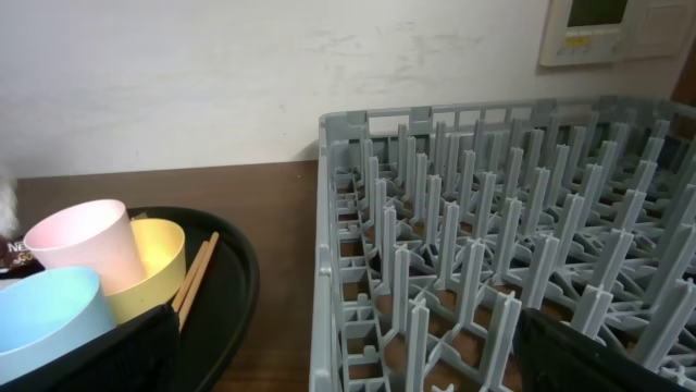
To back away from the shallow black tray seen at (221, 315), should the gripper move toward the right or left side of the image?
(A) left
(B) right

(B) right

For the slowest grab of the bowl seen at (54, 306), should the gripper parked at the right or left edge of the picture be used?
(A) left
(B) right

(B) right

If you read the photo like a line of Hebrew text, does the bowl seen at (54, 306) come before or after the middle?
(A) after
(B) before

(A) after

